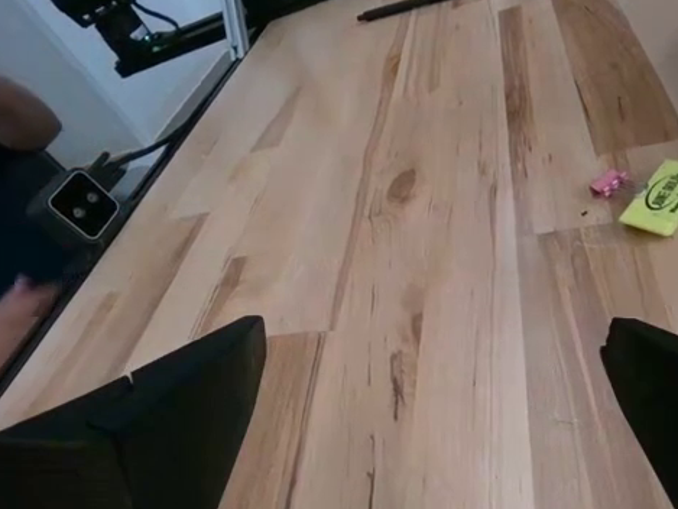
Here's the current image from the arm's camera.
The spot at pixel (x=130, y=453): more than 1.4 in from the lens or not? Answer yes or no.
yes
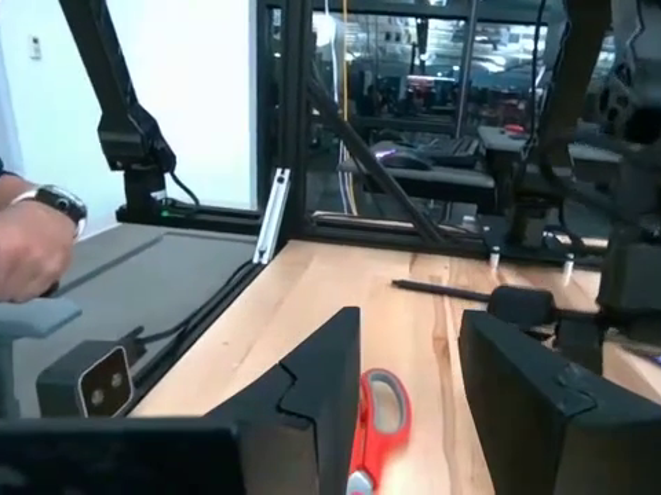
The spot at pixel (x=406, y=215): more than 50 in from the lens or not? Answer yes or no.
no
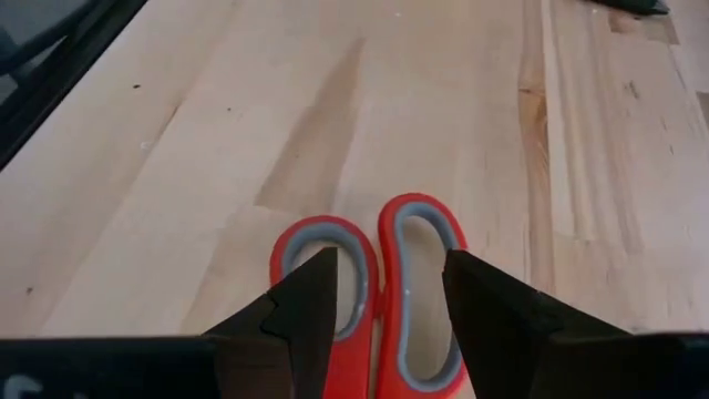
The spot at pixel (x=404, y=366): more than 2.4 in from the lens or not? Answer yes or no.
yes
